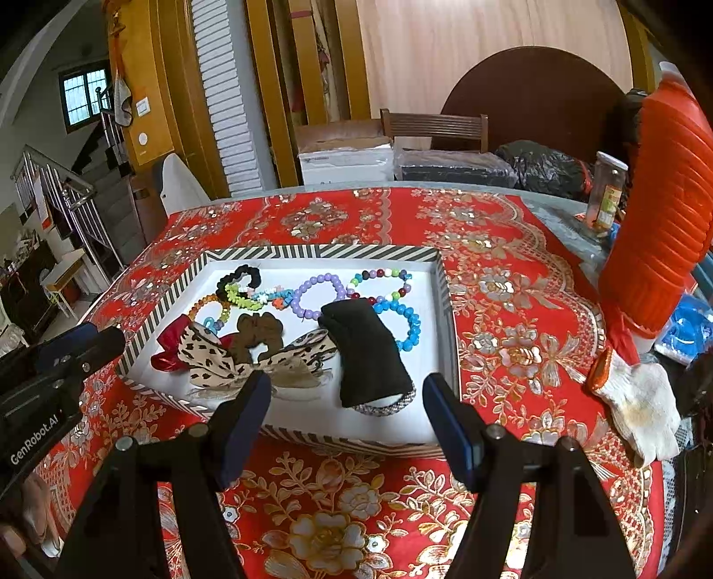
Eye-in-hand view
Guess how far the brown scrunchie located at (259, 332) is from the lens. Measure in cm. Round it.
around 25 centimeters

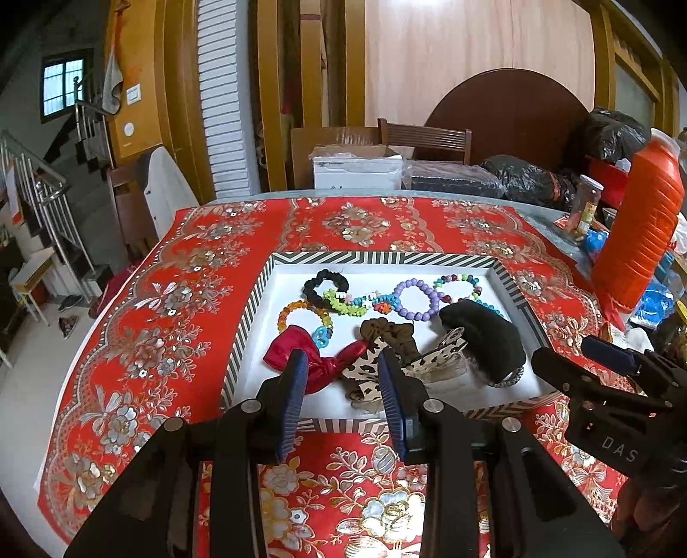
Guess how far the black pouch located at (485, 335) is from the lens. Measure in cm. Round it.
around 24 centimeters

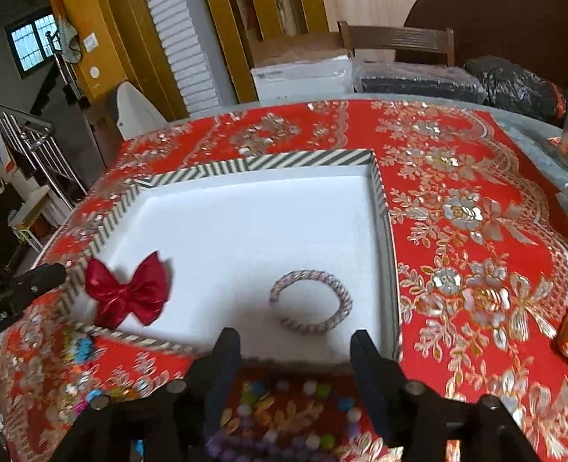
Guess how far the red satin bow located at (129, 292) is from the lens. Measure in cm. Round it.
around 22 centimeters

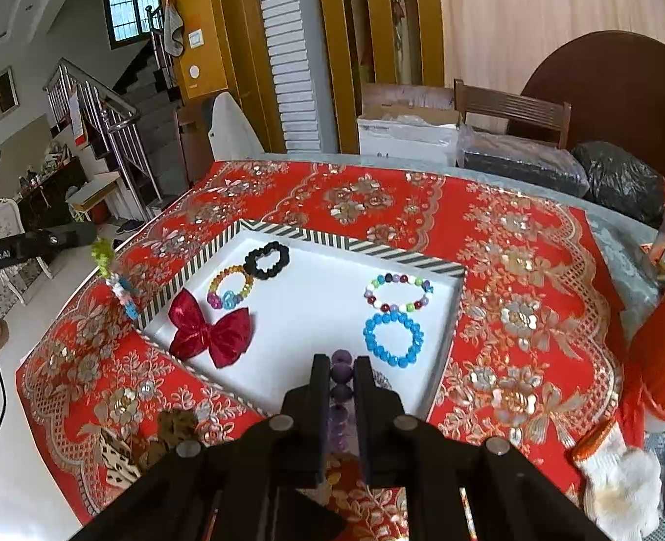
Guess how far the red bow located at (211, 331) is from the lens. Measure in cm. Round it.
around 30 centimeters

